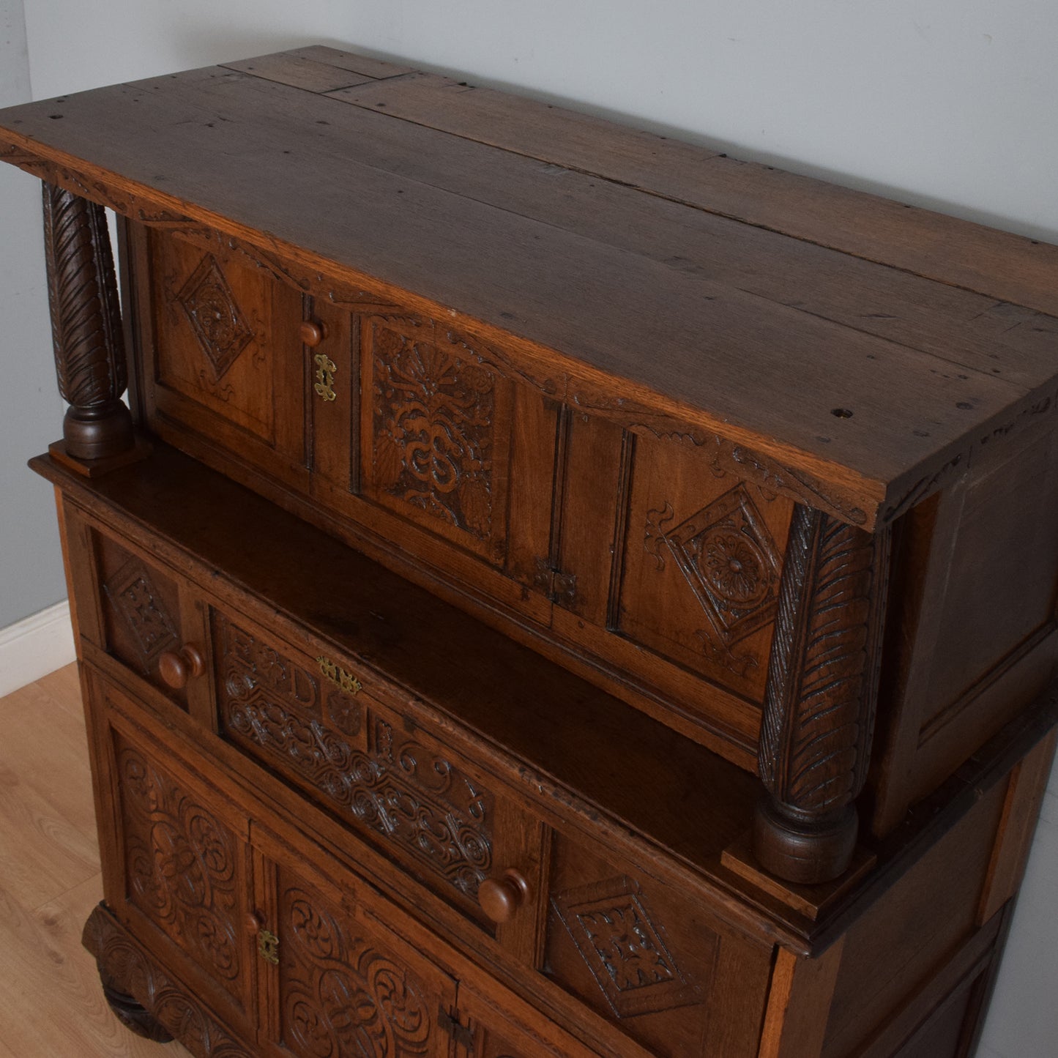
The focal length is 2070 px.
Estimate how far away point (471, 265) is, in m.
2.271
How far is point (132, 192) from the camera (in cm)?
248.8
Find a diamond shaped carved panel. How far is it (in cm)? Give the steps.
Location: (722, 561)
Edge pixels: (668, 504), (766, 622)
Apparent span = sqrt((766 - 668)^2 + (622 - 504)^2) = 153 px
Physical span: about 17.0 cm
Depth = focal length * physical span / apparent span = 2070 * 17.0 / 153 = 230.0 cm
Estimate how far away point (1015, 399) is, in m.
2.047
